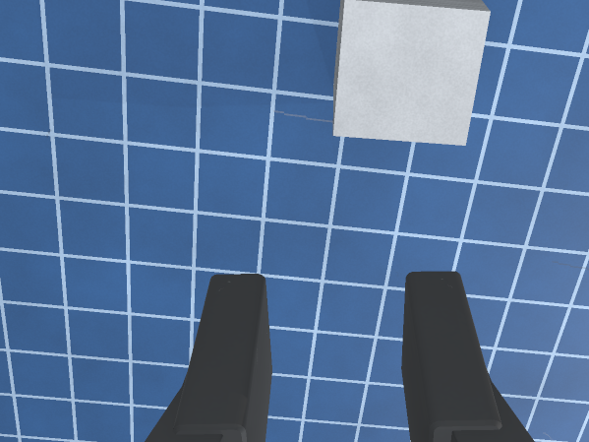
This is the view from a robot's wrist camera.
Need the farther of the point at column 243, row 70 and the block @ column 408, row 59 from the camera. The point at column 243, row 70.
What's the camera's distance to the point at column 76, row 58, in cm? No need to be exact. 28 cm.
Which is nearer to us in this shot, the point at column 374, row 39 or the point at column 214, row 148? The point at column 374, row 39.
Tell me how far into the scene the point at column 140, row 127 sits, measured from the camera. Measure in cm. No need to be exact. 29 cm.
